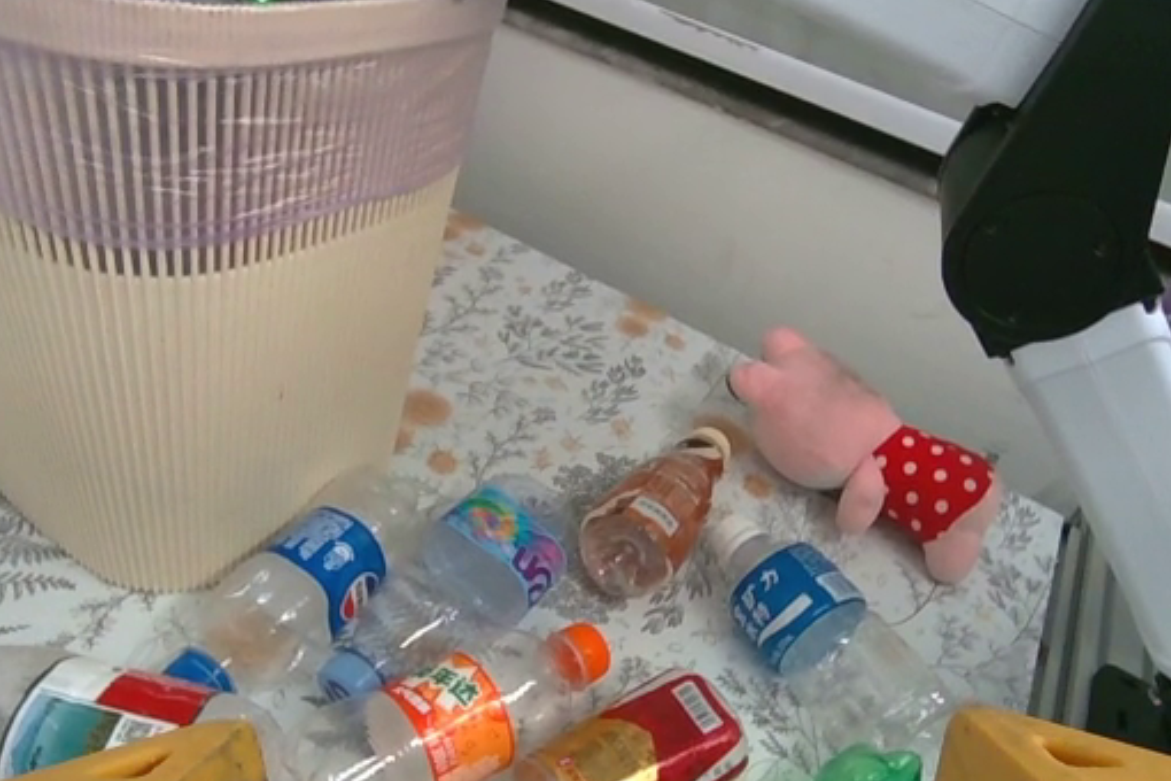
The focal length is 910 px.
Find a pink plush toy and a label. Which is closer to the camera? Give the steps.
Pink plush toy: at (825, 430), depth ≈ 60.4 cm
Label: at (451, 701), depth ≈ 38.6 cm
Compare the depths: 38.6 < 60.4
Closer to the camera: label
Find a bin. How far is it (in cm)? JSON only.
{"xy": [161, 205], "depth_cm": 31.7}
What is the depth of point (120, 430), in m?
0.383
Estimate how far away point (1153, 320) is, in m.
0.335
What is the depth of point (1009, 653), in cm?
57.0
